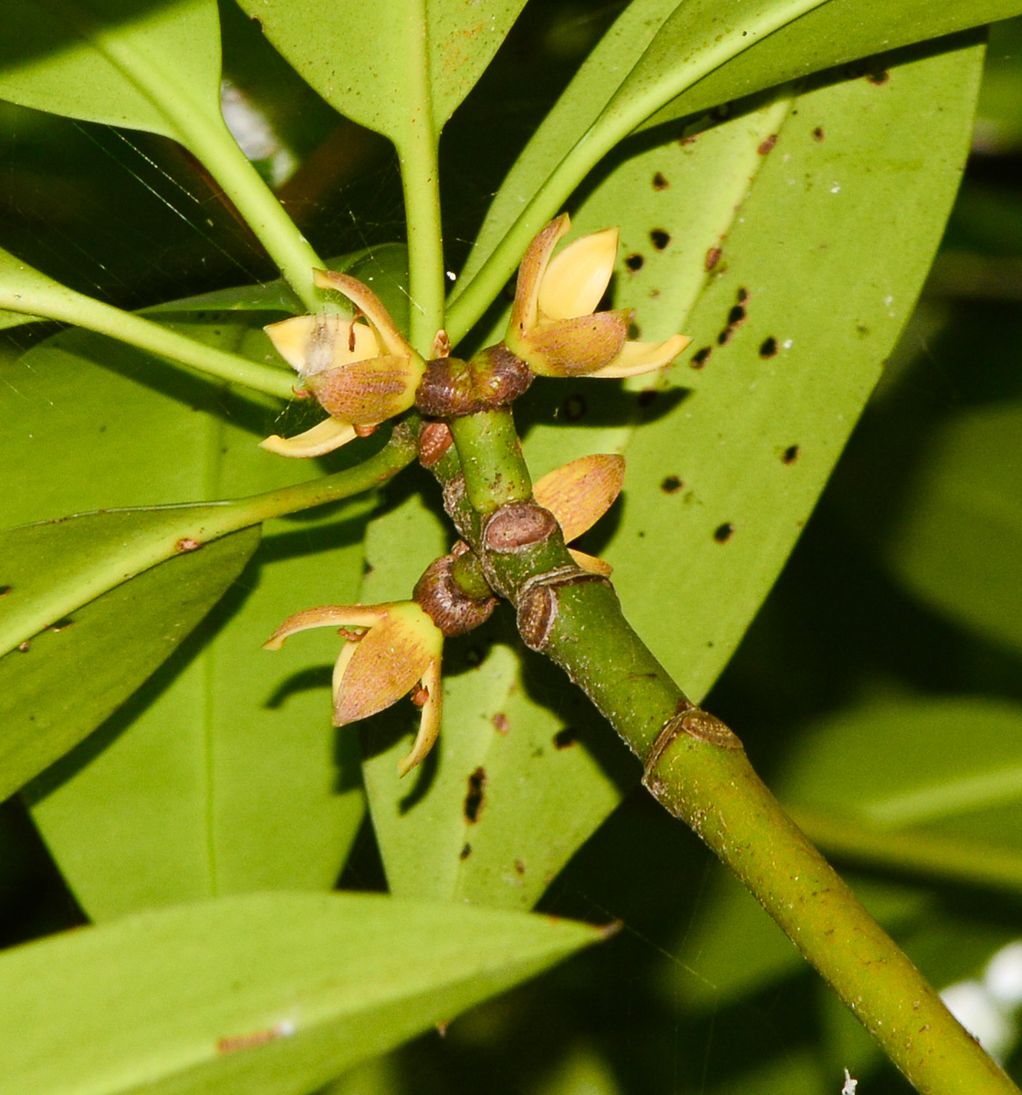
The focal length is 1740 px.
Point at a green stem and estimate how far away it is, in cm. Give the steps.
Pixel: (422, 230)
Edge pixels: (422, 99), (426, 355)
Size in the image = √((426 − 422)² + (355 − 99)²) = 256 px
Actual size ≈ 1.8 cm
Depth = focal length × actual size ÷ size in the image = 1740 × 1.8 ÷ 256 = 12.2 cm
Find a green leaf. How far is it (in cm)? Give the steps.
Pixel: (690, 439)
Edge pixels: (433, 892), (927, 58)
Size in the image = √((927 − 433)² + (892 − 58)²) = 969 px
Actual size ≈ 7.8 cm
Depth = focal length × actual size ÷ size in the image = 1740 × 7.8 ÷ 969 = 14.0 cm
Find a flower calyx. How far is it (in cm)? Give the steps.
Pixel: (348, 367)
Edge pixels: (329, 450), (360, 281)
Size in the image = √((360 − 329)² + (450 − 281)²) = 172 px
Actual size ≈ 1.1 cm
Depth = focal length × actual size ÷ size in the image = 1740 × 1.1 ÷ 172 = 11.1 cm
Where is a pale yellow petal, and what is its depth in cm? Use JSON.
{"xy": [534, 277], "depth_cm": 11.5}
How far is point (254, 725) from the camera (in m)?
0.150
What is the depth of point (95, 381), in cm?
14.5
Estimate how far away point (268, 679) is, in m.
0.149
